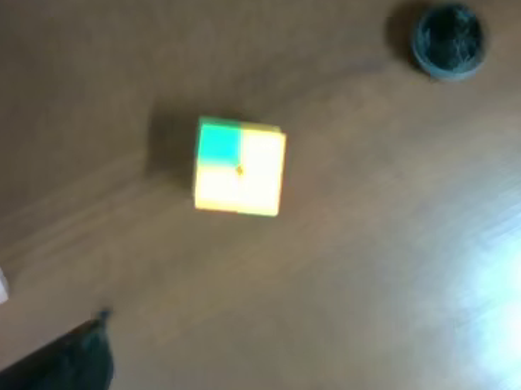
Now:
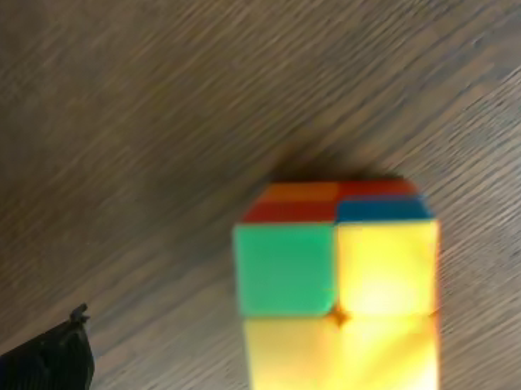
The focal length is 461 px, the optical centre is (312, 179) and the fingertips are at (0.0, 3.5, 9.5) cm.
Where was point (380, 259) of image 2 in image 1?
[260, 147]
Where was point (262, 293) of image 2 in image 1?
[208, 153]
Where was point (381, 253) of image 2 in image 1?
[261, 144]
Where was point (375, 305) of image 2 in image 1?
[255, 167]
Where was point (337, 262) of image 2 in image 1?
[242, 146]
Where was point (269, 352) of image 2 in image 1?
[207, 182]
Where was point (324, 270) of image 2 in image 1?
[236, 148]
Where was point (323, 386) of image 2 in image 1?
[229, 201]
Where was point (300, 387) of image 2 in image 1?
[219, 200]
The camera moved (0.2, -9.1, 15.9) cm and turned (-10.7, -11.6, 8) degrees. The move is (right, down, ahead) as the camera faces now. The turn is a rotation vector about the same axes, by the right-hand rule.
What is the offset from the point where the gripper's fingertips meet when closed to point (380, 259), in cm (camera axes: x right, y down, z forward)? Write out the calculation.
In image 1: (260, 147)
Lens distortion: small
With the camera's turn undone = (260, 147) rotated by (10.7, 11.6, -8) degrees = (343, 60)
Shift in y = 60 - 259 = -199 px
Pixels from centre = 60 - 179 = -119 px
Depth = (focal length * move down - pixels from centre * move ahead) / shift = (461 * (-9.1) - (-119) * 15.9) / (-199) = (-4195.1 - (-1892.1)) / (-199) = -2303 / (-199) = 11.6 cm
Right of the camera = (x - centre x) * depth / focal length = (380 - 312) * 11.6 / 461 = 1.7 cm
Down from the camera = (y - centre y) * depth / focal length = (259 - 179) * 11.6 / 461 = 2.0 cm
From the fingertips = (right, down, depth) - fingertips = (1.7, 2.0, 11.6) - (0.0, 3.5, 9.5) = (1.7, -1.5, 2.1) cm
Would the fingertips close on that exact spot? no
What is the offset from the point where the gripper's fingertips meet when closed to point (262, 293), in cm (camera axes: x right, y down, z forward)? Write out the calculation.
In image 1: (208, 153)
Lens distortion: small
With the camera's turn undone = (208, 153) rotated by (10.7, 11.6, -8) degrees = (293, 75)
Shift in y = 75 - 293 = -218 px
Pixels from centre = 75 - 179 = -104 px
Depth = (focal length * move down - pixels from centre * move ahead) / shift = (461 * (-9.1) - (-104) * 15.9) / (-218) = (-4195.1 - (-1653.6)) / (-218) = -2541.5 / (-218) = 11.7 cm
Right of the camera = (x - centre x) * depth / focal length = (262 - 312) * 11.7 / 461 = -1.3 cm
Down from the camera = (y - centre y) * depth / focal length = (293 - 179) * 11.7 / 461 = 2.9 cm
From the fingertips = (right, down, depth) - fingertips = (-1.3, 2.9, 11.7) - (0.0, 3.5, 9.5) = (-1.3, -0.6, 2.2) cm
Would the fingertips close on that exact spot? no
